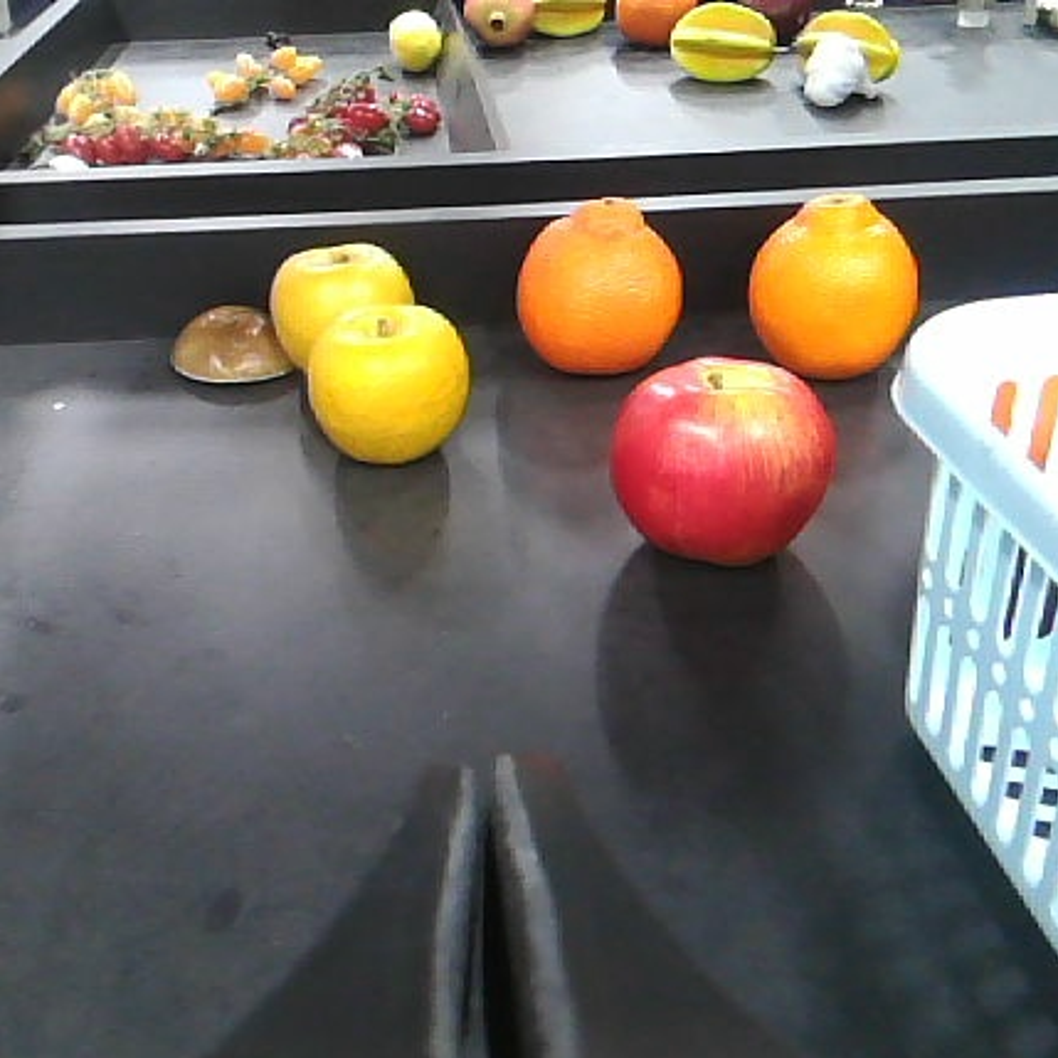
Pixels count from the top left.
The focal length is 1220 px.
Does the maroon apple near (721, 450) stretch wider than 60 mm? yes
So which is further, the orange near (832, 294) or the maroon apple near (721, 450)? the orange
